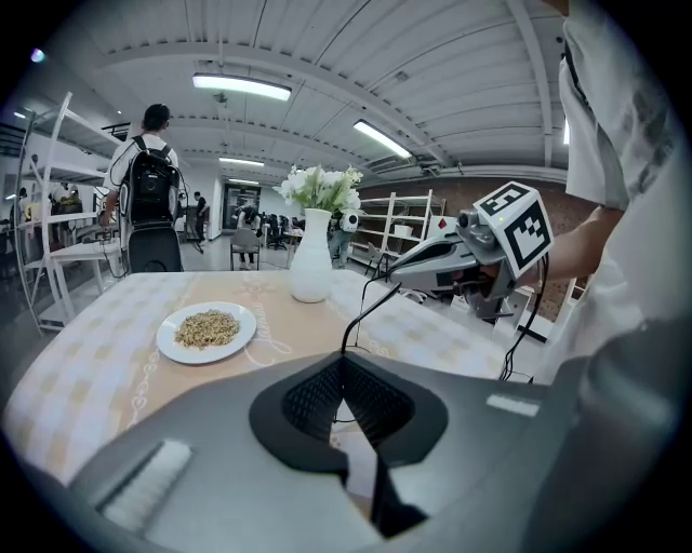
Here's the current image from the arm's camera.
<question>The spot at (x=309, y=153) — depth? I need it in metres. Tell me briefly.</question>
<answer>I'd estimate 3.77 m.</answer>
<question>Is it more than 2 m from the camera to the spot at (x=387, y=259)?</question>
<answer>Yes.</answer>
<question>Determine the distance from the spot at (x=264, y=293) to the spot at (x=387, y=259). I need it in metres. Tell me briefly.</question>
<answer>About 3.48 m.</answer>
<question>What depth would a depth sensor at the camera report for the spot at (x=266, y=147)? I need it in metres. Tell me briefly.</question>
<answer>The depth is 3.47 m.</answer>
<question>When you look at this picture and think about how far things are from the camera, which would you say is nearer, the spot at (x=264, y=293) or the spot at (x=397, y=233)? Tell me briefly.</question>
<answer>The spot at (x=264, y=293) is nearer.</answer>
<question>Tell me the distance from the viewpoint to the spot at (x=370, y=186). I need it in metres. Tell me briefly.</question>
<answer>Depth: 4.98 m.</answer>
